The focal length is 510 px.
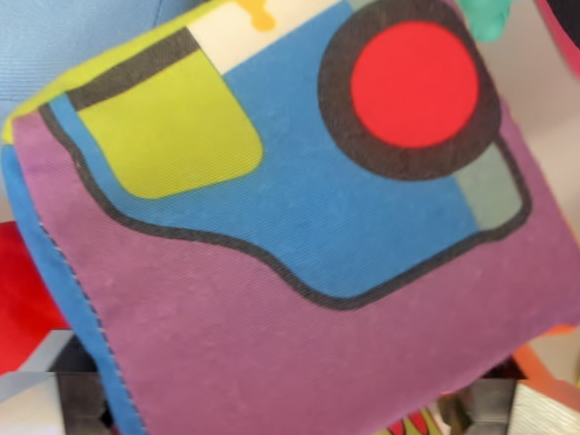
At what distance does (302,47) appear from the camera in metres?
0.08

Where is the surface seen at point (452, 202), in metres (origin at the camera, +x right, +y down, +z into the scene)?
(0.026, -0.002, 0.080)

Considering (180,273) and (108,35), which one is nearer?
(180,273)

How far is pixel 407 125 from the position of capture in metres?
0.08

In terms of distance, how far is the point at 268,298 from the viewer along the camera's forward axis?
79mm

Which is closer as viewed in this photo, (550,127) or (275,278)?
(275,278)

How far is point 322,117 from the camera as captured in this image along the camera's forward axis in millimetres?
80

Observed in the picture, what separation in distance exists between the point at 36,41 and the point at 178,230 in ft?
0.34

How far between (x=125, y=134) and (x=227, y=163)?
17 mm

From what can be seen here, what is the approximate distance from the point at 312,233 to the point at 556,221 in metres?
0.04

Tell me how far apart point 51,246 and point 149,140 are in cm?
2.2

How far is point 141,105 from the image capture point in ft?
0.27

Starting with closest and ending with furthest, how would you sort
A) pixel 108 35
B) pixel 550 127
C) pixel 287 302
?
pixel 287 302 < pixel 108 35 < pixel 550 127

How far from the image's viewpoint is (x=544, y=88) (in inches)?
7.20

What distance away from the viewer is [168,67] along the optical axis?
0.08 m

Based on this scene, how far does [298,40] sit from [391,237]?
34mm

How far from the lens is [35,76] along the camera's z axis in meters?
0.15

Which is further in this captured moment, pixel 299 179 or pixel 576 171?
pixel 576 171

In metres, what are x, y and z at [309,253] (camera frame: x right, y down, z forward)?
(0.003, 0.006, 0.079)

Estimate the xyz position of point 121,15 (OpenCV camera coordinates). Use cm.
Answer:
(-5.1, -6.1, 15.4)

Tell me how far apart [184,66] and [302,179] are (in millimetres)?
26

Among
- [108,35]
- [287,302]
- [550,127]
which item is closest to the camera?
[287,302]

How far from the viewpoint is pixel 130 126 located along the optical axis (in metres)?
0.08
